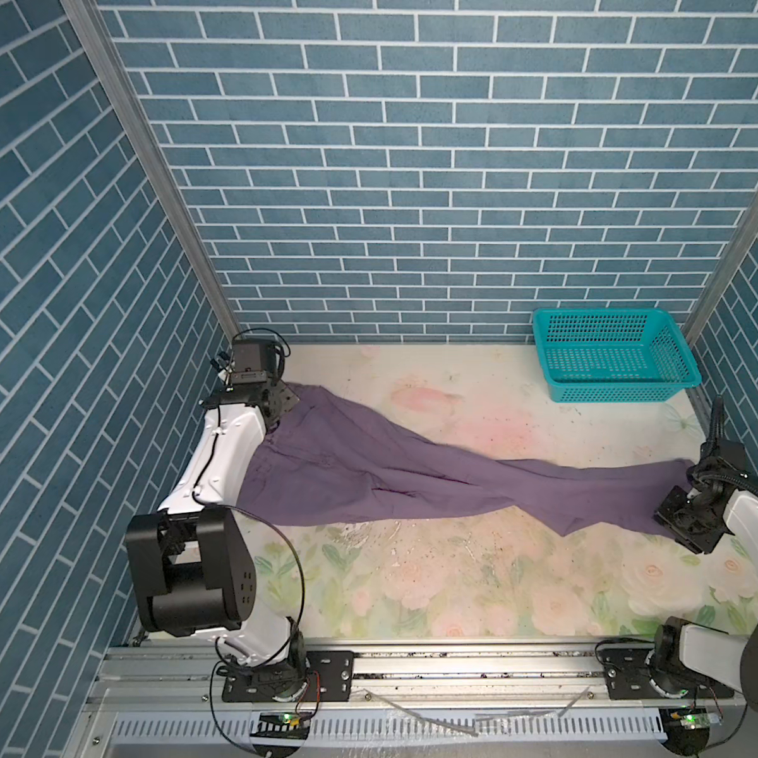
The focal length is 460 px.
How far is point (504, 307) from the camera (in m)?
1.188
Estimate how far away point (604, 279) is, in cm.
111.6
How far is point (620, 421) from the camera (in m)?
1.100
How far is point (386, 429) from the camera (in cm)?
103.3
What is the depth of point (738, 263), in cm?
105.0
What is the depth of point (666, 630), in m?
0.687
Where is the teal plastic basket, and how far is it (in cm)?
(599, 354), 121.7 cm
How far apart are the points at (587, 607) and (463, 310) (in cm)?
72.0
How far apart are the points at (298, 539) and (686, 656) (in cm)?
67.4
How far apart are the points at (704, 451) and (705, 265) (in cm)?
55.8
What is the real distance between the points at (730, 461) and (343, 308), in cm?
89.1
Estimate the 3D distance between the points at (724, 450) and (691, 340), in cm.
62.2
